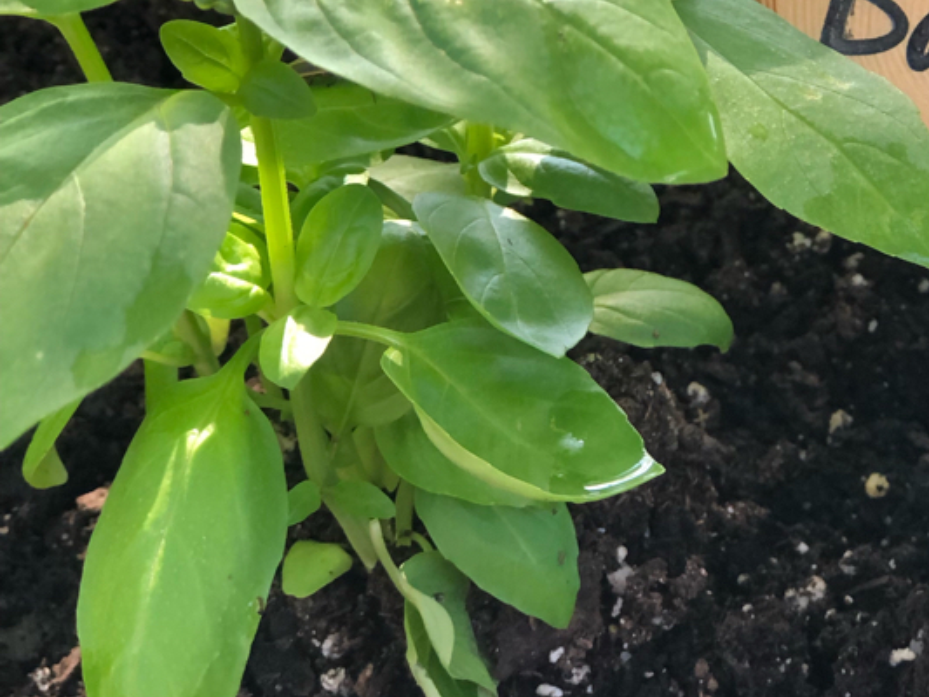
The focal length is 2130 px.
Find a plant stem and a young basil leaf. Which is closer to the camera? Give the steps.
Plant stem: pixel (271, 187), depth ~ 30.1 cm
Young basil leaf: pixel (494, 18), depth ~ 25.7 cm
Comparison: 25.7 < 30.1
Closer: young basil leaf
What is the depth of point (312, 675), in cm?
36.5
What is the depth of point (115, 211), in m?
0.26
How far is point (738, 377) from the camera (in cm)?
41.0
